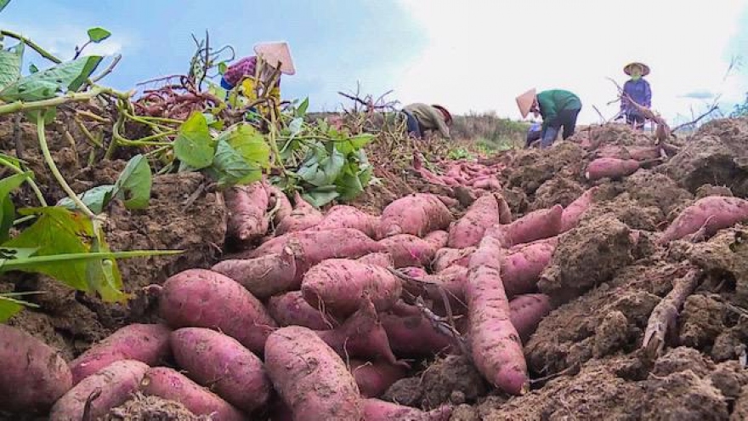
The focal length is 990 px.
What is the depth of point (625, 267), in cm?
130.0
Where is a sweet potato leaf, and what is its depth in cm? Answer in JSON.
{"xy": [195, 142], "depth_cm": 143.1}
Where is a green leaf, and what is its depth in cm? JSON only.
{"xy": [92, 198], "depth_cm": 127.8}
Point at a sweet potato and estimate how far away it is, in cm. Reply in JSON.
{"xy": [494, 321], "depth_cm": 129.5}
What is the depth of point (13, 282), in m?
1.17
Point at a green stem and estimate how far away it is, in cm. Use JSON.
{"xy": [57, 171], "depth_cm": 120.9}
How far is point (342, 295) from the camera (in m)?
1.30
